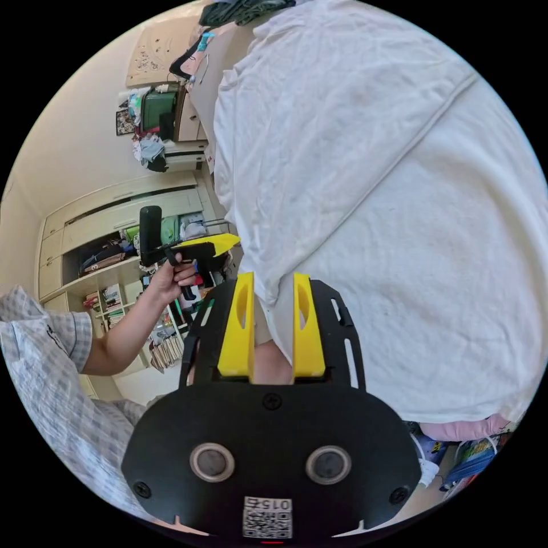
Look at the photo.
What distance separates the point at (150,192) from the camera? It's 153.9 centimetres away.
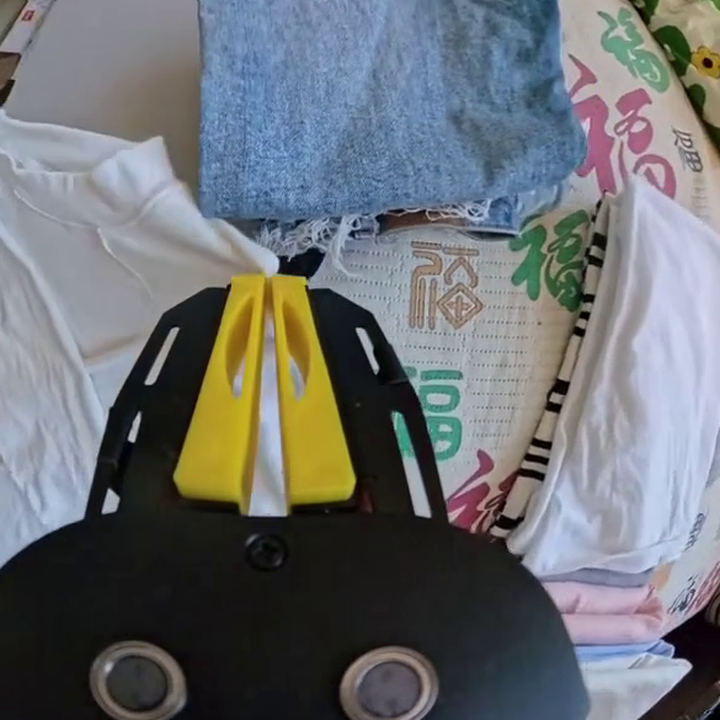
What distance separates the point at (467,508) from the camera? It's 22.6 centimetres away.
